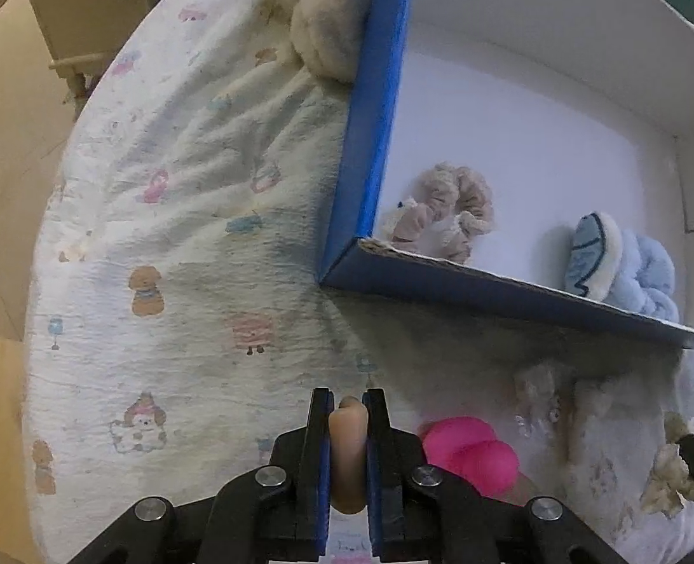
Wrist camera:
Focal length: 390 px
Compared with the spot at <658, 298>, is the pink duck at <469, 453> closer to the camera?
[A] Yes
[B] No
A
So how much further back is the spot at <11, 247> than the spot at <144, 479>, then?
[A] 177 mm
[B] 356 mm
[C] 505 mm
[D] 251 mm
C
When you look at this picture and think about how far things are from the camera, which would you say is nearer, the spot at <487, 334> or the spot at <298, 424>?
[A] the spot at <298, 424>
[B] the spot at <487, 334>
A
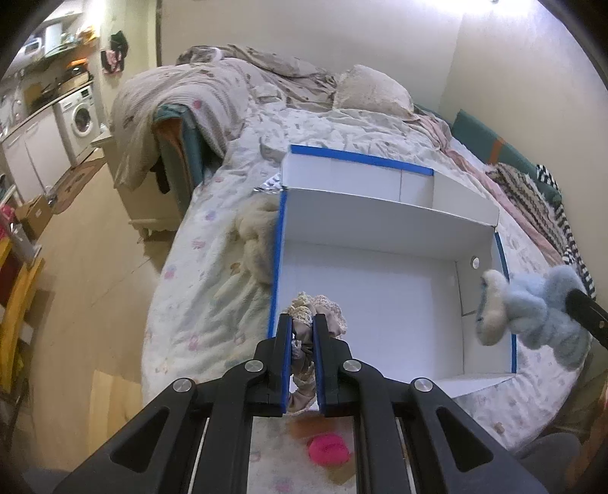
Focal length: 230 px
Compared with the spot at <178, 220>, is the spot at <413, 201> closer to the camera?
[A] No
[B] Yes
B
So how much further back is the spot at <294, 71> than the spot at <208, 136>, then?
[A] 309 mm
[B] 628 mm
B
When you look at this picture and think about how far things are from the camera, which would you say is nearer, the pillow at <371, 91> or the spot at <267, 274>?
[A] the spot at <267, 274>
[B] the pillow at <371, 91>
A
